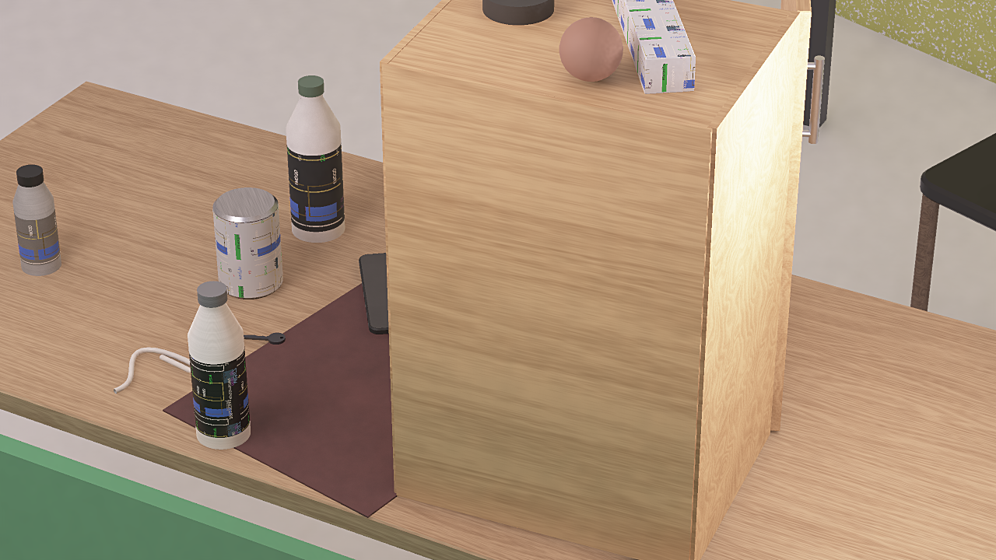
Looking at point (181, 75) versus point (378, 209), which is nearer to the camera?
point (378, 209)

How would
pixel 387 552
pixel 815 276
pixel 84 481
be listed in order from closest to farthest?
pixel 84 481, pixel 387 552, pixel 815 276

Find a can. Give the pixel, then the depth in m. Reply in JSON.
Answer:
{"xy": [248, 243], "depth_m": 2.680}

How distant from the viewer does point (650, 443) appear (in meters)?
2.249

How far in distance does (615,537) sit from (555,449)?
4.29 inches

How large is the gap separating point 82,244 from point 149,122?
301 millimetres

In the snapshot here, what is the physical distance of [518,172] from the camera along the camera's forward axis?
7.053 feet

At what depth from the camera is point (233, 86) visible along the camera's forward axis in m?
4.959

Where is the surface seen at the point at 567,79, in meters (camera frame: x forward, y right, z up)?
(2.124, 0.062, 0.179)

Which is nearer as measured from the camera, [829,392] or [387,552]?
[829,392]

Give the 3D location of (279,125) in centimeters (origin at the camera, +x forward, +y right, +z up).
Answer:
(481.8, -44.2, 31.2)

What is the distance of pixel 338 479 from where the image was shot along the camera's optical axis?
8.000 feet

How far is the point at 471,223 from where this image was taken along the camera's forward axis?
220.1 centimetres

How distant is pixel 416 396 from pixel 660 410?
0.844 feet

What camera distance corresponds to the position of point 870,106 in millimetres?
4875

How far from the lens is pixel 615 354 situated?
221.1cm

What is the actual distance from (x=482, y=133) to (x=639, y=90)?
0.149 m

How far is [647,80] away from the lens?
209.3cm
